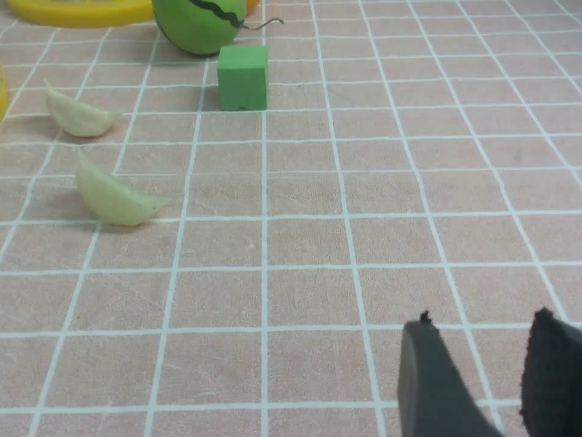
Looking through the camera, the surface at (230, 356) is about 25.6 cm away.
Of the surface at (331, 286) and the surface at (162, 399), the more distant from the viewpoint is the surface at (331, 286).
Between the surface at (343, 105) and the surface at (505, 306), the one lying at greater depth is the surface at (343, 105).
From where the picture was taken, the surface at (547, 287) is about 29.1 cm away.
